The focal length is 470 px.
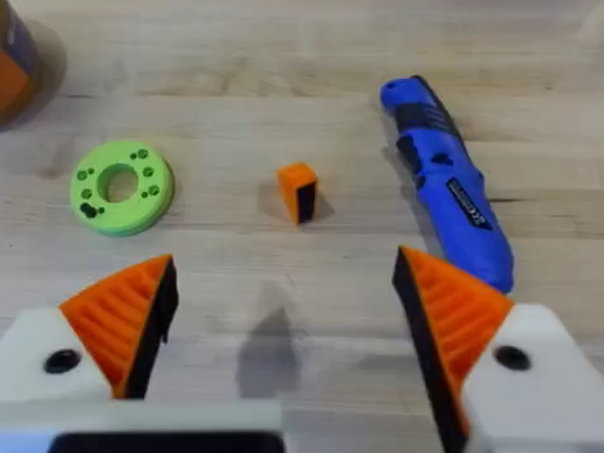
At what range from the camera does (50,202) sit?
427 millimetres

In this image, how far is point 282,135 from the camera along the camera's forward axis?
0.446m

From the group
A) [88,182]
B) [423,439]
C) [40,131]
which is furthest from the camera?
[40,131]

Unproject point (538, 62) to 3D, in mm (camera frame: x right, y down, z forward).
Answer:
(229, -159, 465)

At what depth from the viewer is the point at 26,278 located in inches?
16.06

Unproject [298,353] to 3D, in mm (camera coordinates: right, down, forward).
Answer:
(-4, 105, 391)

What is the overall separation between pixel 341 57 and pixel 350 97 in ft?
0.150

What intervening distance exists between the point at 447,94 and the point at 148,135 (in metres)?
0.289

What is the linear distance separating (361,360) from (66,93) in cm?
38.2

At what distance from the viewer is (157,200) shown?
40.7 centimetres

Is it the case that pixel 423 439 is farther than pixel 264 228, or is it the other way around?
pixel 264 228

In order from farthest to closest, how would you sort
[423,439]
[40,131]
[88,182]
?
[40,131] > [88,182] > [423,439]

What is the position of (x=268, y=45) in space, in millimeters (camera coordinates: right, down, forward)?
(-34, -183, 473)

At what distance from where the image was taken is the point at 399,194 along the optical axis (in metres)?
0.429

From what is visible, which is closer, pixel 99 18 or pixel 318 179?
pixel 318 179

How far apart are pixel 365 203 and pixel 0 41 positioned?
343mm

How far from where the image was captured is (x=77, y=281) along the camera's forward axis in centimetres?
40.7

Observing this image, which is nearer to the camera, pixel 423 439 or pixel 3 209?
pixel 423 439

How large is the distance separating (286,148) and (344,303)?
15.3 centimetres

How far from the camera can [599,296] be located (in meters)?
0.403

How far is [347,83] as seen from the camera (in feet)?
1.511

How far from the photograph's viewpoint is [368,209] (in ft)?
1.395

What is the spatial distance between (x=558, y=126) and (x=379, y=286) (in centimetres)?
22.7
